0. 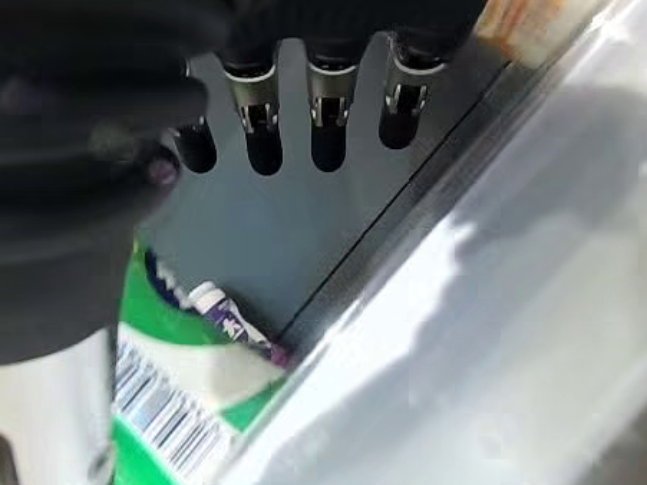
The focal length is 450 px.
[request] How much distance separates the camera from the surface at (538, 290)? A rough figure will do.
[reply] 150 mm
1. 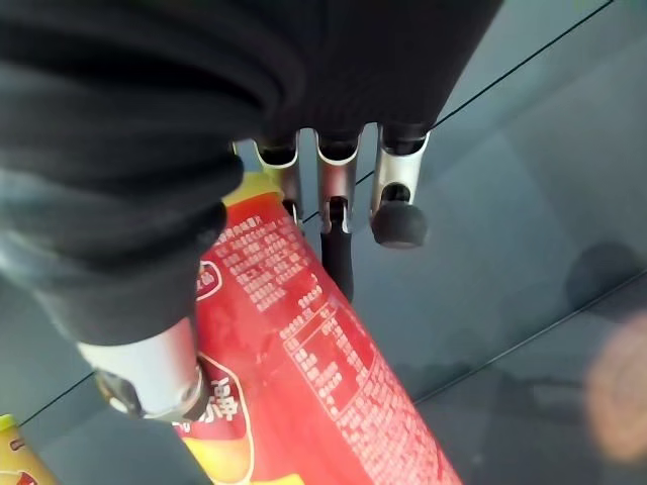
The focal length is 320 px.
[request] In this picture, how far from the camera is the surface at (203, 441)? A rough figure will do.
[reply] 87 mm
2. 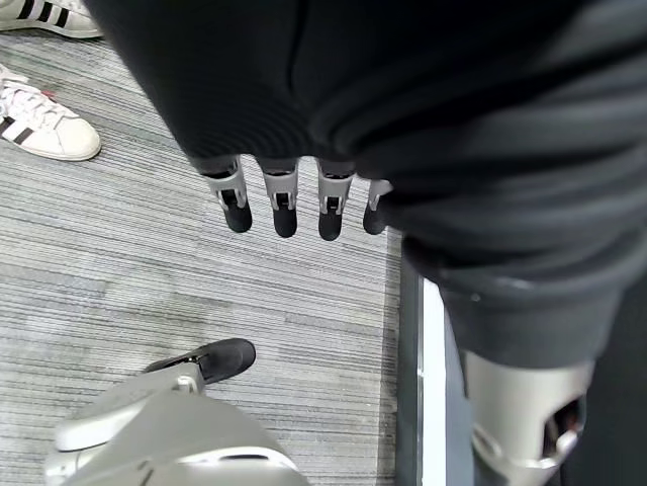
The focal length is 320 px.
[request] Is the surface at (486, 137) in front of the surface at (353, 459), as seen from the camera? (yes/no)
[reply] yes
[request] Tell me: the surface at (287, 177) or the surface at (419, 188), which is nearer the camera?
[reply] the surface at (419, 188)
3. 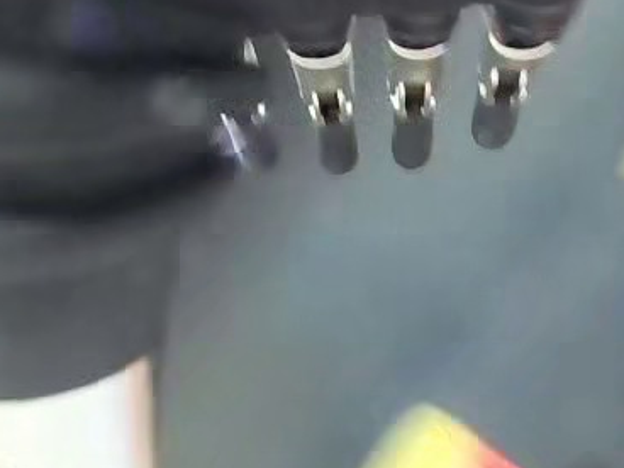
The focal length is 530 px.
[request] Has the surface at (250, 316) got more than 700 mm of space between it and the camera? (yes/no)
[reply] no
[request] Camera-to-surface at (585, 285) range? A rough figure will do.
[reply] 369 mm
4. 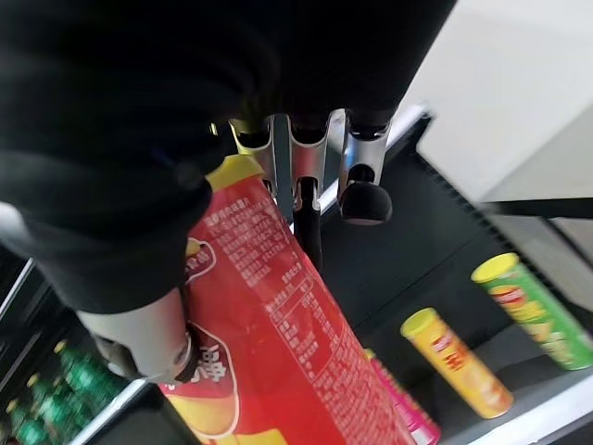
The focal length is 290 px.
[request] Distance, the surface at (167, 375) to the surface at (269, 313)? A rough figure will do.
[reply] 31 mm
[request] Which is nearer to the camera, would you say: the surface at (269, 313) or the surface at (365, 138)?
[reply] the surface at (269, 313)
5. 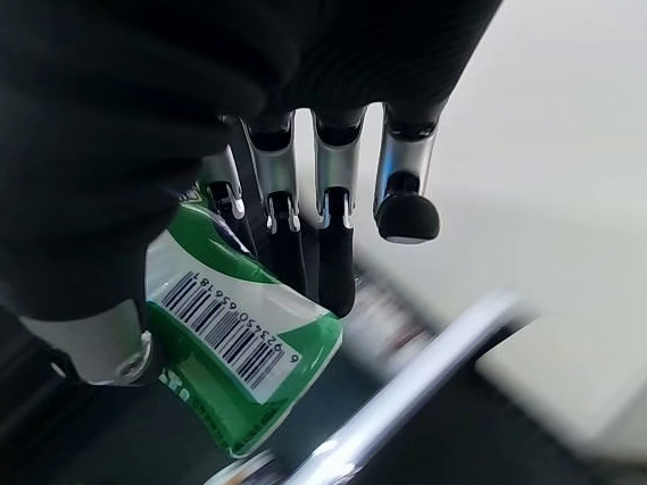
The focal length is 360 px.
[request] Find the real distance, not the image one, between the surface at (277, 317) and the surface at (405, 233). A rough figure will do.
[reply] 50 mm
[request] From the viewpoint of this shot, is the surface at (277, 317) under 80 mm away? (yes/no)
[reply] no
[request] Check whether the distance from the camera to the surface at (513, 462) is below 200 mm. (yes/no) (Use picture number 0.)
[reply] yes
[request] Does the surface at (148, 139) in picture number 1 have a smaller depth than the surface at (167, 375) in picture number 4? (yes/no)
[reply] yes
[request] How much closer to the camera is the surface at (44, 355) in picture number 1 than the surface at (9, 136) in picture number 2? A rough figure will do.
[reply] 152 mm
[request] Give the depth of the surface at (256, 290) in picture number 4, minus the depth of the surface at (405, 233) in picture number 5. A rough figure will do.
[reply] -32 mm
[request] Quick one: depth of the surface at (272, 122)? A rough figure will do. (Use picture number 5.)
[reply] 118 mm
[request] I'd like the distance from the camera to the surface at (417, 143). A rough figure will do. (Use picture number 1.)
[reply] 109 mm
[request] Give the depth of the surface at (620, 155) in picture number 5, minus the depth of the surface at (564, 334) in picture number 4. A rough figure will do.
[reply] 186 mm
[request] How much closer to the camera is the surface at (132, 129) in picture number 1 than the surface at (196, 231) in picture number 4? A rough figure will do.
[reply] 42 mm
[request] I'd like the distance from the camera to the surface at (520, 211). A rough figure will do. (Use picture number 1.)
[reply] 276 mm
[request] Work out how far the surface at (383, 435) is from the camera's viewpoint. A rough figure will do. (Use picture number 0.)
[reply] 152 mm
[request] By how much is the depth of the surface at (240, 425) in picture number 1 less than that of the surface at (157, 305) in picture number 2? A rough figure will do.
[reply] 473 mm
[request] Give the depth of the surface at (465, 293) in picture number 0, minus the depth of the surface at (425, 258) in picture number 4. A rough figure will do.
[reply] -509 mm
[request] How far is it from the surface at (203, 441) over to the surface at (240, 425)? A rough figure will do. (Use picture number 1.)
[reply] 12 mm
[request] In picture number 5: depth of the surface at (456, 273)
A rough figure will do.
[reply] 651 mm
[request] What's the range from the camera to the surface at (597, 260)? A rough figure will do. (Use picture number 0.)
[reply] 148 mm
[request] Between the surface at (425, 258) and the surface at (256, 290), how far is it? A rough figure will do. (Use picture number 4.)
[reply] 663 mm
